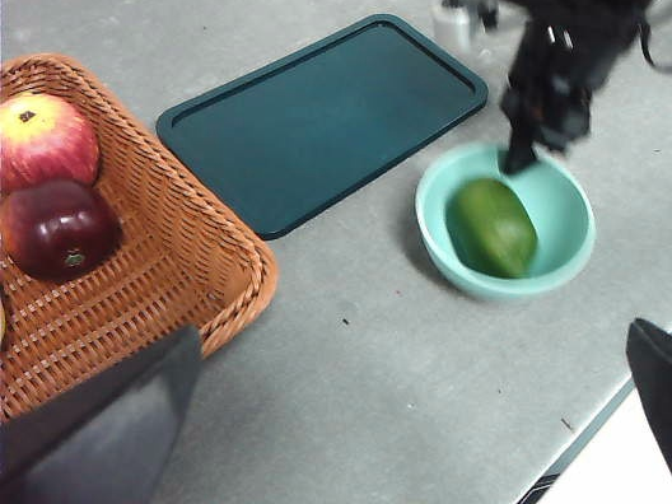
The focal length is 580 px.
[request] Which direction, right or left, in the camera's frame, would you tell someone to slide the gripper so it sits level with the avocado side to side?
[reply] right
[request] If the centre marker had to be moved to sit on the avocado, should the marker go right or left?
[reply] right
